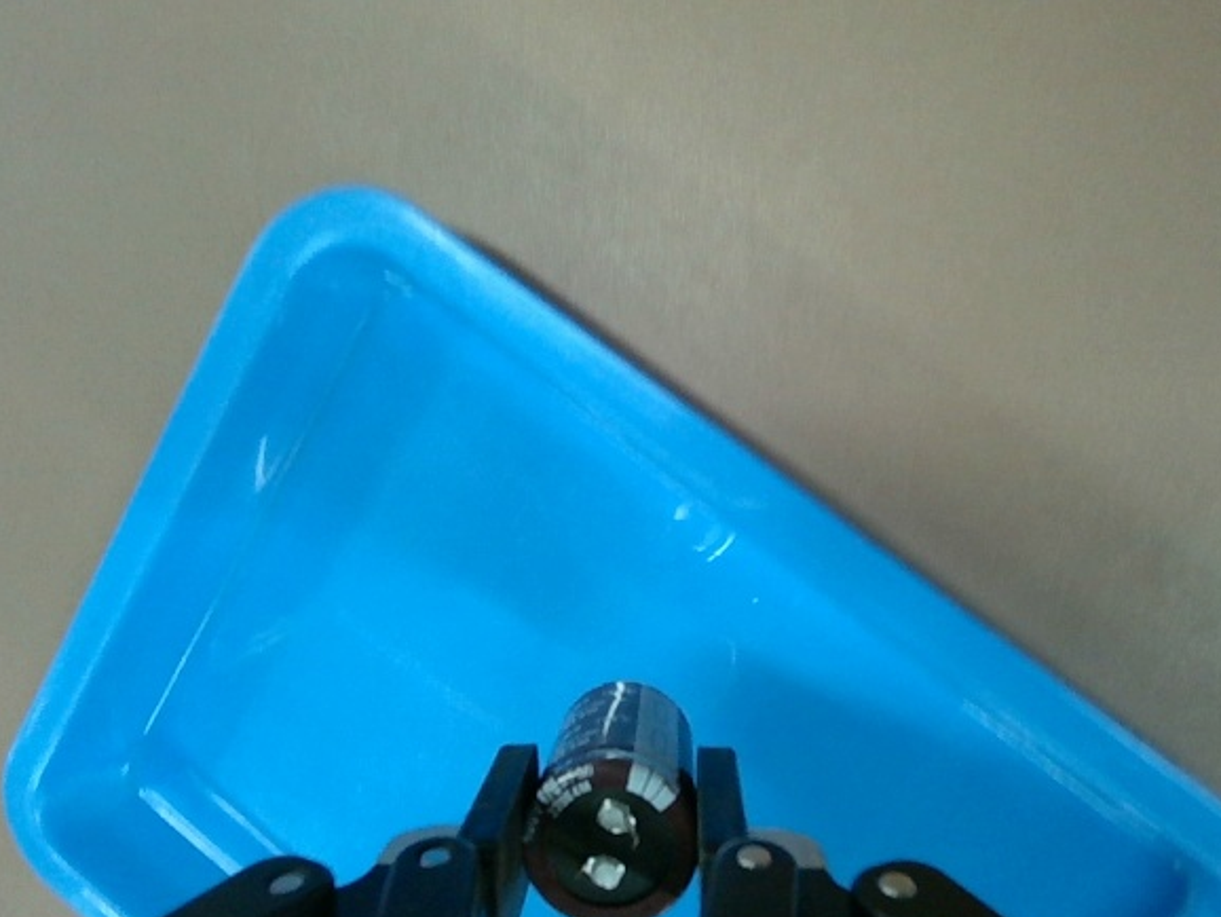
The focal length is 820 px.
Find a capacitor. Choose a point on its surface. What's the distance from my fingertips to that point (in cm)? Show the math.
Where the fingertips would meet: pixel (614, 823), depth ≈ 16.4 cm
Capacitor: pixel (609, 831), depth ≈ 12.9 cm
Forward = object depth - fingertip depth = 12.9 - 16.4 = -3.5 cm
Right of the fingertips ≈ 0.1 cm
Down from the fingertips ≈ -1.2 cm
Straight-line distance = sqrt(forward^2 + right^2 + down^2) = sqrt((-3.5)^2 + 0.1^2 + (-1.2)^2) = 3.7 cm
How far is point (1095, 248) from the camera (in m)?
0.198
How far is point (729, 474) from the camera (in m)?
0.196
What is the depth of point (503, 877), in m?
0.128
